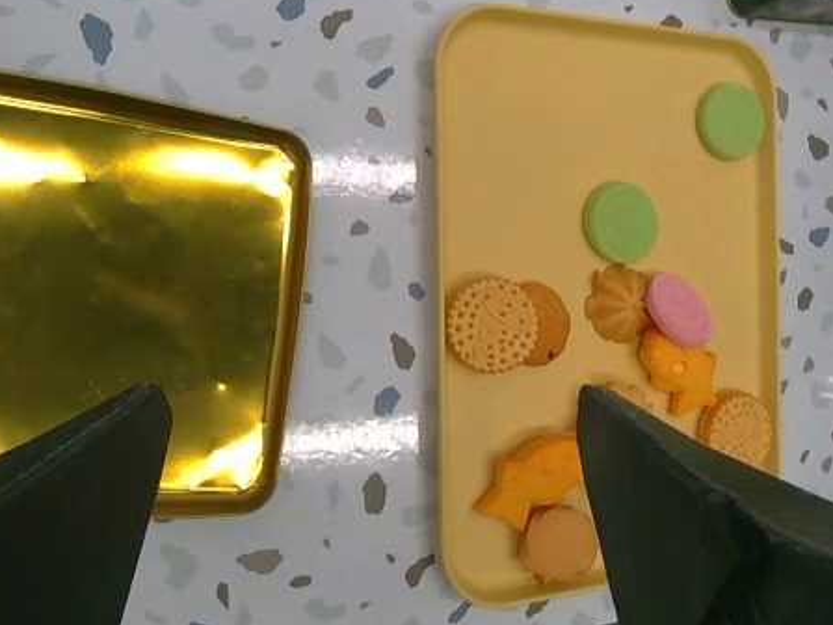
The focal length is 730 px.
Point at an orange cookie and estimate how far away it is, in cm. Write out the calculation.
Position in the image: (491, 313)
Edge pixels: (492, 278), (492, 372)
Size in pixels = 372 − 278 = 94 px
Physical size ≈ 4.7 cm
Depth = focal length × physical size / size in pixels = 730 × 4.7 / 94 = 36.5 cm
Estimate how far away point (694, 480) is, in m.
0.092
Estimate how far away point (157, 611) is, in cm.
32.1
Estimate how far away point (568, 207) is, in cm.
39.3
